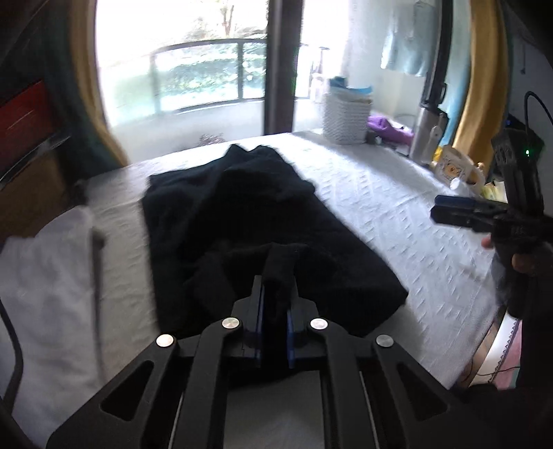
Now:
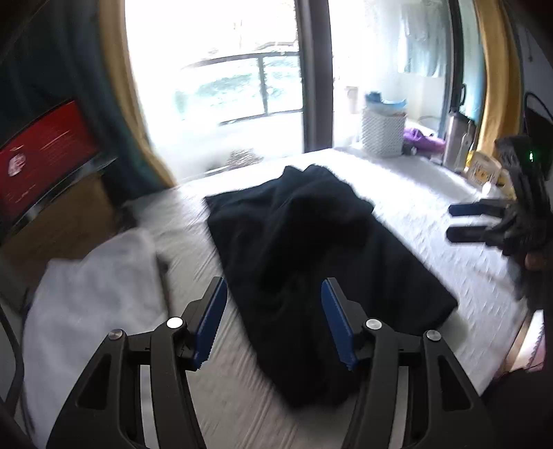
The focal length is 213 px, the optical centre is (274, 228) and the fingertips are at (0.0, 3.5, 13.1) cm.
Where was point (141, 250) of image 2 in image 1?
[81, 227]
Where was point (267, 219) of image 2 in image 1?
[198, 196]
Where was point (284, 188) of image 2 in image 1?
[221, 166]
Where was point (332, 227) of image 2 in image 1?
[262, 207]
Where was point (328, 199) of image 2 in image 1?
[262, 178]
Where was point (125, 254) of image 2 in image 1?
[68, 231]
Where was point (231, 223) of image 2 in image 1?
[162, 201]
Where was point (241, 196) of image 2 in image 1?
[182, 174]
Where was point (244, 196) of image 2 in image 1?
[185, 175]
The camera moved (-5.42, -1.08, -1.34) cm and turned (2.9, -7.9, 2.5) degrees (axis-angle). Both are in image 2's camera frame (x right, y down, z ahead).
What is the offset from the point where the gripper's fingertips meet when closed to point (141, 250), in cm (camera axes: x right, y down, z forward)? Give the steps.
Match in image 1: (81, 227)
Lens distortion: too large to triangulate
Depth by eye ~ 25.5 cm
Right of the camera ~ -18.6 cm
Down from the camera ~ 3.1 cm
From the fingertips = (right, down, depth) - fingertips = (-18.6, 3.1, 25.5) - (0.0, 3.5, 13.1) = (-18.6, -0.4, 12.4) cm
Between the fingers? no
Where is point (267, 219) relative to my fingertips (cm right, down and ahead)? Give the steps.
Match in image 1: (198, 196)
Lens distortion: too large to triangulate
Depth by eye ~ 29.9 cm
Right of the camera = (x - centre x) * depth / focal length = (267 - 274) * 29.9 / 213 = -1.0 cm
Down from the camera = (y - centre y) * depth / focal length = (219 - 228) * 29.9 / 213 = -1.3 cm
From the fingertips = (right, down, depth) - fingertips = (-1.0, -1.3, 29.9) - (0.0, 3.5, 13.1) = (-1.0, -4.8, 16.8) cm
Between the fingers? no
